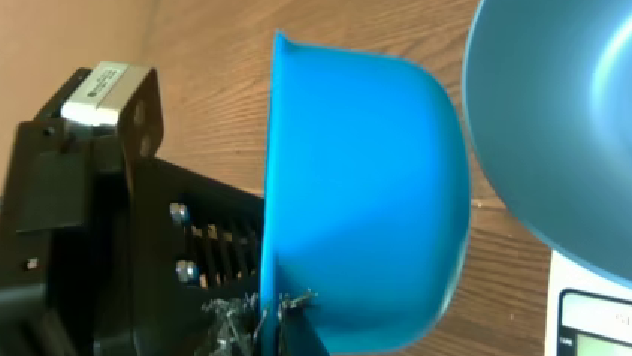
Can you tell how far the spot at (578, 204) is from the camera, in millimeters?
Around 196 millimeters
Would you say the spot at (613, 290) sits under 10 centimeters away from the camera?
No
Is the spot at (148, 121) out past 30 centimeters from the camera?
No
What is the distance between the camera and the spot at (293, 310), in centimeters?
Around 8.7 centimeters
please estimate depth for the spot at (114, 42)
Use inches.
Around 30.8 inches
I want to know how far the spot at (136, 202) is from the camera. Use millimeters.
Around 138 millimeters
